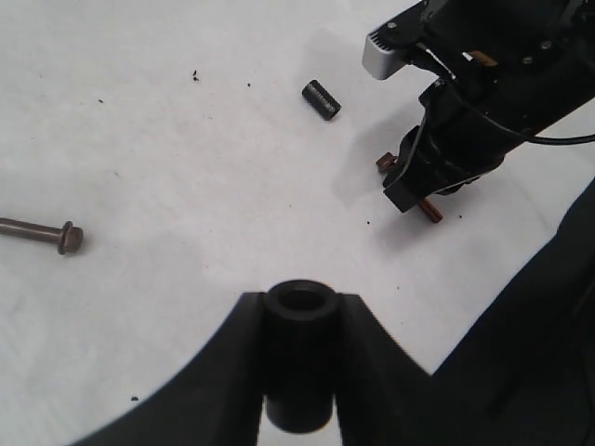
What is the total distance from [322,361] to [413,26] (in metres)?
0.22

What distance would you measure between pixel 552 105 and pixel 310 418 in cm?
20.2

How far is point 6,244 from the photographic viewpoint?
0.27m

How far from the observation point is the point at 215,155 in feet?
1.11

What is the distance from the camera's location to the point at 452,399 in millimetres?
73

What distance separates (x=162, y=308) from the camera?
279mm

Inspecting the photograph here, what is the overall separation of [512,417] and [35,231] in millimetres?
338

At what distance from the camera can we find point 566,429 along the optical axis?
1.118ft

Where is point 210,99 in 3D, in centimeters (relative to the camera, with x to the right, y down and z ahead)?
(-6.8, -8.1, 35.9)

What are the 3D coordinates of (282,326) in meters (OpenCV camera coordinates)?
(-0.003, 0.027, 0.100)

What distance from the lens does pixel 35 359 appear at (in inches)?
9.68

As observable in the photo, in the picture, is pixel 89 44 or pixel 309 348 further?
pixel 89 44

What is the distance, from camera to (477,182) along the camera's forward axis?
42.4 cm

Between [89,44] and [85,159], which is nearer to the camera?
[85,159]

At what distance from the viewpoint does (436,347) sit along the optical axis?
33.4 centimetres

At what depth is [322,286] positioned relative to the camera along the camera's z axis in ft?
0.38

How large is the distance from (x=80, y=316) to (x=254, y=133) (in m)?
0.18

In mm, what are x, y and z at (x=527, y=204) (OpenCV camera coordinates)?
(216, 2, 435)

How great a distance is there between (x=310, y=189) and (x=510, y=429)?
22.2cm

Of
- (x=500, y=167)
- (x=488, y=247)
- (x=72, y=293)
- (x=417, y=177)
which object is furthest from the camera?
(x=500, y=167)

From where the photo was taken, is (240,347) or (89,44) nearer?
(240,347)

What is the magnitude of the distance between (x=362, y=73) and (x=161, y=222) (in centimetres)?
24.0

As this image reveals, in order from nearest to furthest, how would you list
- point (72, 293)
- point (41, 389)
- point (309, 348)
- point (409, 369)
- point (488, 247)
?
point (409, 369) → point (309, 348) → point (41, 389) → point (72, 293) → point (488, 247)
